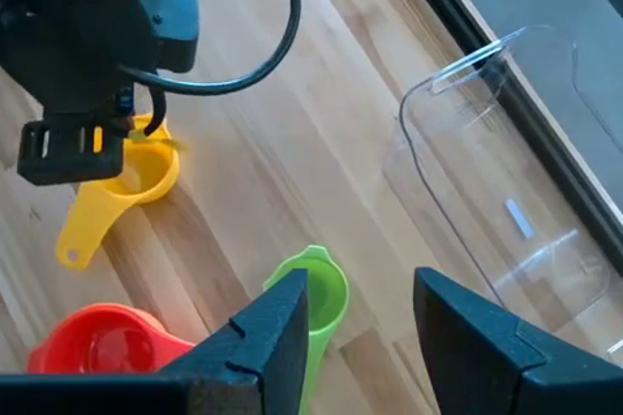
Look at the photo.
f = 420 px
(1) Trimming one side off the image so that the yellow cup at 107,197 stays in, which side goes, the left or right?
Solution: right
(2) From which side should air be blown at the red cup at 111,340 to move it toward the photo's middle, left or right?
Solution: left
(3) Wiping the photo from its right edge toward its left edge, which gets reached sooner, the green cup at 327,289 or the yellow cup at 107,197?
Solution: the green cup
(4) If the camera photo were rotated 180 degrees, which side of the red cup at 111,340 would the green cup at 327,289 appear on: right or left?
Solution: left
